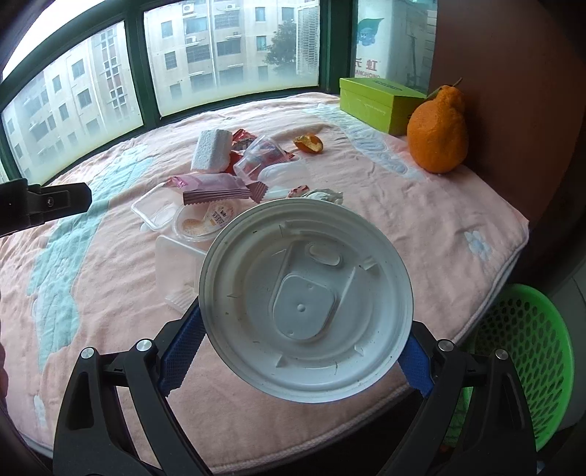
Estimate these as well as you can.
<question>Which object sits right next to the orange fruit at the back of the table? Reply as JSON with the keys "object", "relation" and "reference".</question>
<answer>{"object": "green box", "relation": "next to", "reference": "orange fruit"}</answer>
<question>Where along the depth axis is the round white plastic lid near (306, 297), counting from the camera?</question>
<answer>~3.9 in.</answer>
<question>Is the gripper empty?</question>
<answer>No, it's holding something.</answer>
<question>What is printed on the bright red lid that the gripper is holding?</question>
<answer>The lid in the gripper is white, not red.</answer>
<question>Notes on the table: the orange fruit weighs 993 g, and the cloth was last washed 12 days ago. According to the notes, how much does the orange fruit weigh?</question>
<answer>The orange fruit weighs 993 g.</answer>
